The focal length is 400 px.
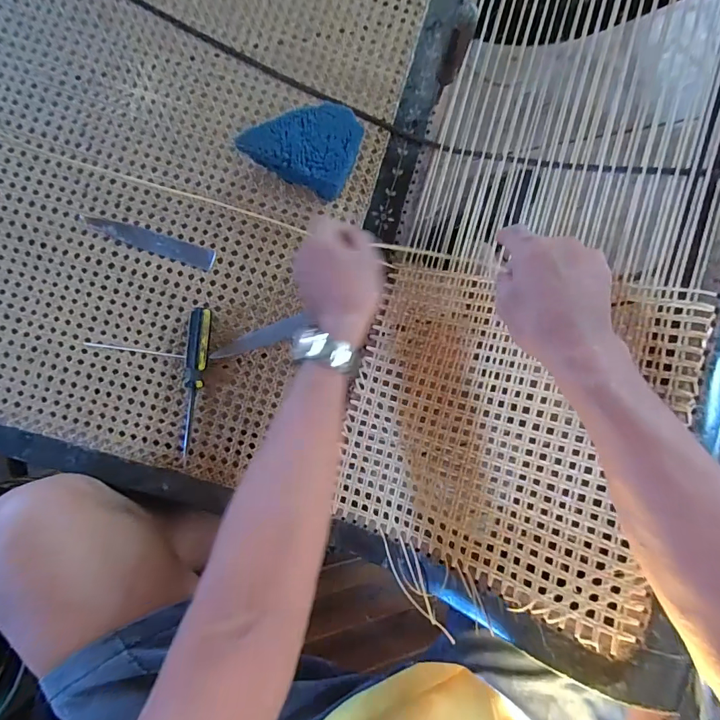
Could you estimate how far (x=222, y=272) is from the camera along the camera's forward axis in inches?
17.72

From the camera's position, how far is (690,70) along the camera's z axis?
0.373 m

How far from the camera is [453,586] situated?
39.6 cm

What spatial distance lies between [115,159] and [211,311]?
0.206m

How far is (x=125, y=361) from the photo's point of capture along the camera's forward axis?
0.440m

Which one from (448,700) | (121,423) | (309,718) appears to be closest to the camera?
(448,700)

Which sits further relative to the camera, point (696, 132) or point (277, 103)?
point (277, 103)

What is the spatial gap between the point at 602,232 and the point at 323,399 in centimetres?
31.1

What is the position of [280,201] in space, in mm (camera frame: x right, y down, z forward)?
(-91, -182, 457)

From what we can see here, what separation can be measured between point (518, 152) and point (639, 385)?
0.957ft

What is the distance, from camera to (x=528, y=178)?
1.405 feet

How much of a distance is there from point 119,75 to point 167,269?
22.5 cm

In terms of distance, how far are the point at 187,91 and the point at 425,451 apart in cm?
48.4

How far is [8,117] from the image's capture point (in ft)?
1.434

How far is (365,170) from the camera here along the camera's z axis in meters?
0.467

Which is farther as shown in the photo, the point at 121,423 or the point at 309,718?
the point at 121,423

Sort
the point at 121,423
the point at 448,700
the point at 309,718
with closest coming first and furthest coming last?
1. the point at 448,700
2. the point at 309,718
3. the point at 121,423

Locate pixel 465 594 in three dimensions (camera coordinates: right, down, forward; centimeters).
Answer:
(10.3, 22.8, 38.8)

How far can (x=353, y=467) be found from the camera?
44.8 centimetres

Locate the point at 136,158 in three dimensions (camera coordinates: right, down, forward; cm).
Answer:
(-25.0, -22.6, 44.7)

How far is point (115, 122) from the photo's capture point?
447 mm

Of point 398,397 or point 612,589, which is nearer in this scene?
point 612,589

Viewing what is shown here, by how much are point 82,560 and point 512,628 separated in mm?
391
